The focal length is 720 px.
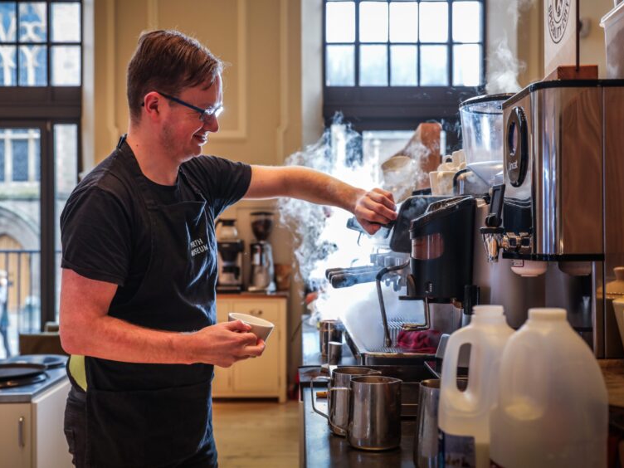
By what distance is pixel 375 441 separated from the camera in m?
1.39

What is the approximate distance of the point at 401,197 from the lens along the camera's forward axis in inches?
119

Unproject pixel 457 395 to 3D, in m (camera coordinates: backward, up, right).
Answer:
(-1.03, -0.23, 0.21)

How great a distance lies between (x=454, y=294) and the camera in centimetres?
185

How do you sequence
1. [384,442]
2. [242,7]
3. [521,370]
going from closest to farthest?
[521,370]
[384,442]
[242,7]

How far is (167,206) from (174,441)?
1.82 feet

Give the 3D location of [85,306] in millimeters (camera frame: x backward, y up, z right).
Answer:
(-1453, -146, -456)

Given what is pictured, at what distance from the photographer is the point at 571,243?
1.33 m

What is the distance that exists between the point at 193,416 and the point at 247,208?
4429 millimetres

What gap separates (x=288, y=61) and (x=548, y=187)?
4992 millimetres

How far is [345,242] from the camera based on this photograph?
13.4 feet

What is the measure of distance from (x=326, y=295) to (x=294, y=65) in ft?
9.38

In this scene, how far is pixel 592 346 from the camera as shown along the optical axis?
1421 millimetres

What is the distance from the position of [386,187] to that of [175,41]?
5.53ft

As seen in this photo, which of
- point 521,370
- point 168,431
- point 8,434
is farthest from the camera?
point 8,434

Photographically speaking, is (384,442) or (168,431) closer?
(384,442)

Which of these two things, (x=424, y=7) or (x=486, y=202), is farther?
(x=424, y=7)

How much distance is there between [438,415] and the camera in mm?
1155

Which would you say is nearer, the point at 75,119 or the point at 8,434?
the point at 8,434

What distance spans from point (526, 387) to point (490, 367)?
8 cm

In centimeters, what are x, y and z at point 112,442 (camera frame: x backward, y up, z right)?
(-164, -48, -45)

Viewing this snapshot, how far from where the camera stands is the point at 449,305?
7.30ft

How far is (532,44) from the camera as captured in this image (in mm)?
5971
